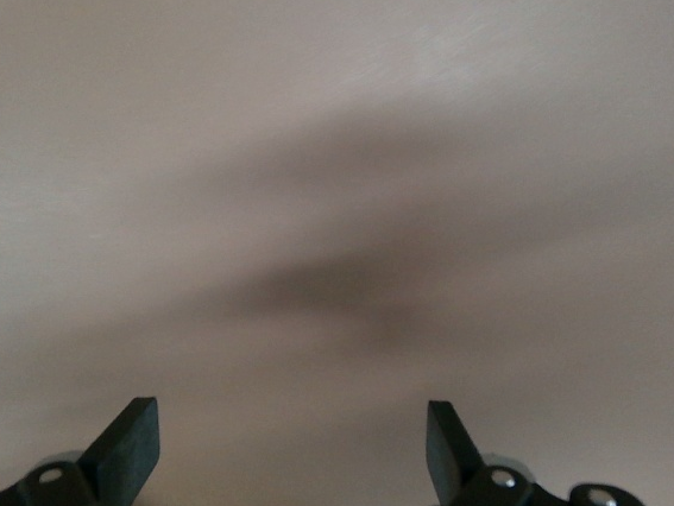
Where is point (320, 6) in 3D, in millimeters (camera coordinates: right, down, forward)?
(-9, -128, 235)

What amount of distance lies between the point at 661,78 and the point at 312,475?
1.048 ft

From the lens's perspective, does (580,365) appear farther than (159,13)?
Yes

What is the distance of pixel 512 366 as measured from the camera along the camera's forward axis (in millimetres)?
284

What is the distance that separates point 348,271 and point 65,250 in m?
0.186

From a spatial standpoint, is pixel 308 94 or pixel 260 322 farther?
pixel 260 322

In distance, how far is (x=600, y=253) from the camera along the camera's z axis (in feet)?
0.843

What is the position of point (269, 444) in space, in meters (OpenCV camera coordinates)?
(-0.048, 0.136, 0.325)

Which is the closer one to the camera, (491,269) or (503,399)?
(491,269)

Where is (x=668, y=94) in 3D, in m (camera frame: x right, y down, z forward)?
(0.165, -0.079, 0.229)

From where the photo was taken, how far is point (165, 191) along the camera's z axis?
0.276 metres

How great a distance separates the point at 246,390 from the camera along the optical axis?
0.313 metres

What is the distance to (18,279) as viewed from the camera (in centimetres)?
30.8

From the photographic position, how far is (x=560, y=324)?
0.894ft

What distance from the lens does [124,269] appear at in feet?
0.970

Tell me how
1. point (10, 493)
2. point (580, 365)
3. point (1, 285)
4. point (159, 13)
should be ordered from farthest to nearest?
point (1, 285) → point (580, 365) → point (159, 13) → point (10, 493)

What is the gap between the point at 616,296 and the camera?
26.3cm

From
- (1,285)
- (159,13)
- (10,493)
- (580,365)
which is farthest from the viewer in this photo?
(1,285)

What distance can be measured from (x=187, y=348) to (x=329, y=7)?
0.227 m

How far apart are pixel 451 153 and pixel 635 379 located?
17.6cm

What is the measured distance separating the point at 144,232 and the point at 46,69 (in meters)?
0.109

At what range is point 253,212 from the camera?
0.897 feet

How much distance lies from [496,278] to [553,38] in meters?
0.129
